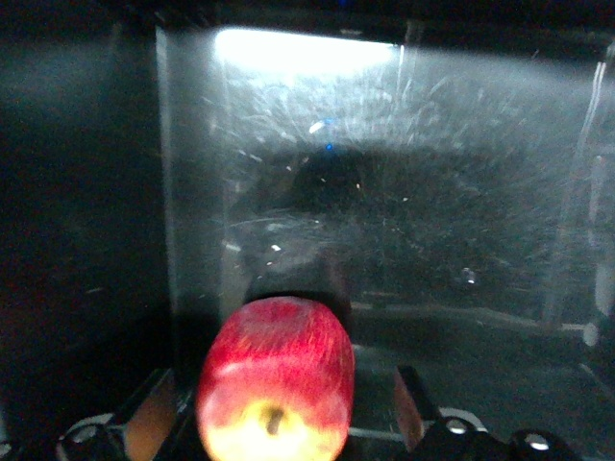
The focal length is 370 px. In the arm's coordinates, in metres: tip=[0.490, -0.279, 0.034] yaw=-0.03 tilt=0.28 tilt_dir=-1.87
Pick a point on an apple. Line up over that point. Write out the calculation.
Apple: at (276, 383)
Where the gripper would land: (287, 375)
Gap right in the image ≈ 0.000 m
Gap up in the image ≈ 0.015 m (measured in the arm's xy plane; from this camera angle, the point appears below the landing spot)
Image right, in the arm's axes = (cos(yaw), sin(yaw)) = (cos(-0.03), sin(-0.03)) = (1.000, -0.030)
Image up, in the arm's axes = (-sin(yaw), cos(yaw)) = (0.030, 1.000)
Move = gap right × image right + gap up × image up = 0.000 × (1.000, -0.030) + 0.015 × (0.030, 1.000) = (0.000, 0.015) m
New position = tip + move = (0.490, -0.279) + (0.000, 0.015) = (0.490, -0.264) m
Length of the move = √(0.000² + 0.015²) = 0.015 m
Lined up before moving (within 0.02 m)? 0.015 < 0.02, so yes
